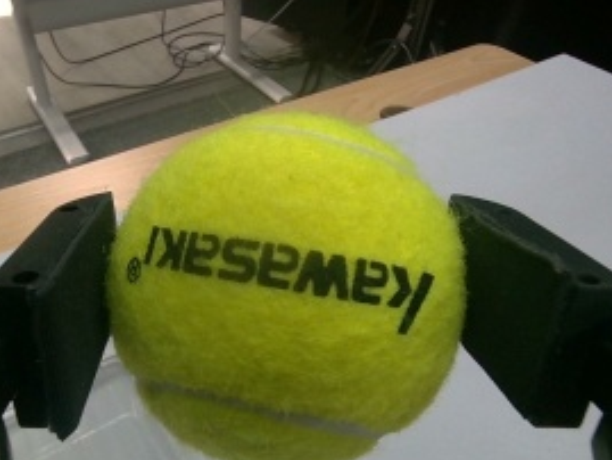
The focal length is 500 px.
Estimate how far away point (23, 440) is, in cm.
23.2
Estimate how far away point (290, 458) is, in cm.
9.0
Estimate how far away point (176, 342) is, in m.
0.087
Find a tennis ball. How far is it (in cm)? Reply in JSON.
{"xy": [285, 276], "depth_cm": 8.1}
